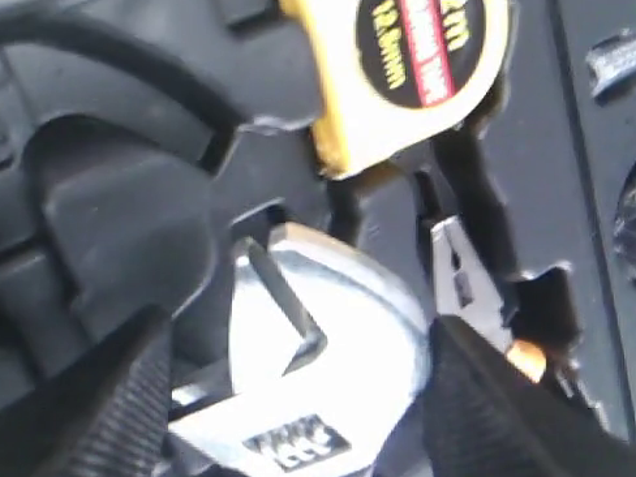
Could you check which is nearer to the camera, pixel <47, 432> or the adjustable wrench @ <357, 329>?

The nearer one is pixel <47, 432>.

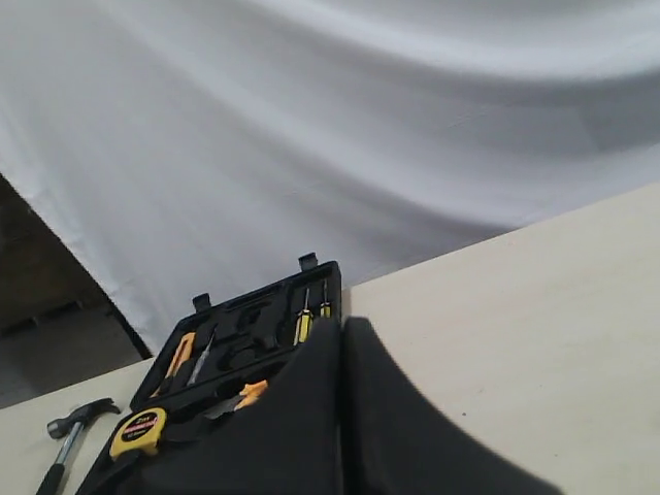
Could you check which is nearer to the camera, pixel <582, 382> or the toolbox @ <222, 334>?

The nearer one is pixel <582, 382>.

